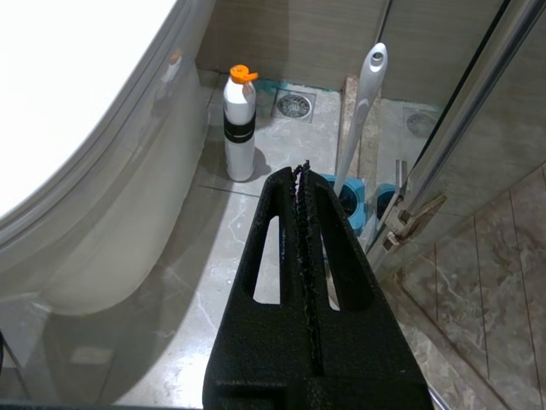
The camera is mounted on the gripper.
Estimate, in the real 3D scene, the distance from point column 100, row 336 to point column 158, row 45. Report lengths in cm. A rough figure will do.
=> 44
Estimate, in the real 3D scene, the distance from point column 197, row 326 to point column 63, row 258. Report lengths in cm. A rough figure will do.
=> 28
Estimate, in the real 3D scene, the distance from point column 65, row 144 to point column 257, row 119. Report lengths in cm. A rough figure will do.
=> 56
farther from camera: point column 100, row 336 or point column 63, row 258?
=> point column 100, row 336
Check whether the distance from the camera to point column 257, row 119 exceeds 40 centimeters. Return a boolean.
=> true
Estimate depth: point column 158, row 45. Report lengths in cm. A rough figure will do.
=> 41
